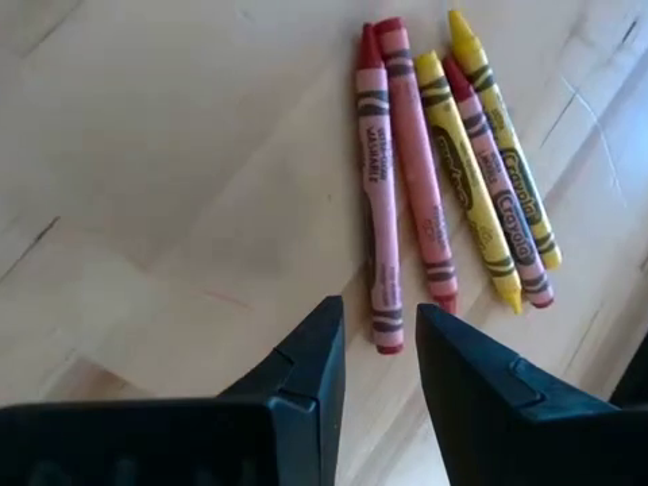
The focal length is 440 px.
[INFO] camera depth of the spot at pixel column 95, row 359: 103 mm.
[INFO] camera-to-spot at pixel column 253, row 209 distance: 113 mm.
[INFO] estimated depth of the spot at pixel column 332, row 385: 75 mm.
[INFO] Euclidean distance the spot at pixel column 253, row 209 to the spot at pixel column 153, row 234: 24 mm.
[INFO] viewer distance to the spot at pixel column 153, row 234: 104 mm.
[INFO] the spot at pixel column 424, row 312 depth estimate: 97 mm.
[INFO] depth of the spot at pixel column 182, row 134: 104 mm.
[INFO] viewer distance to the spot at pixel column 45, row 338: 98 mm.
